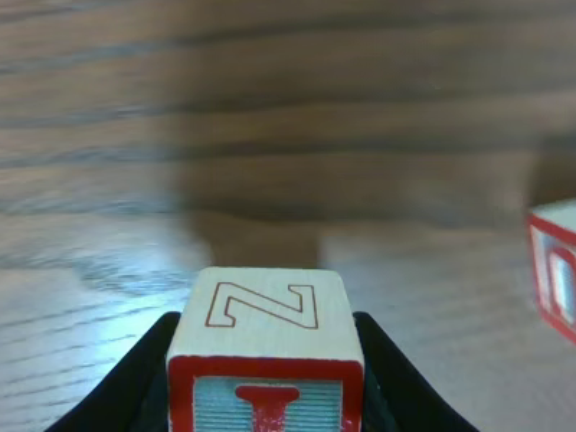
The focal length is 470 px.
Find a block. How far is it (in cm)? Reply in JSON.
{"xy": [264, 354], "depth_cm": 7.0}
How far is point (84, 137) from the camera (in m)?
0.12
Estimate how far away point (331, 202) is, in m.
0.12
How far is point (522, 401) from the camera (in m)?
0.13
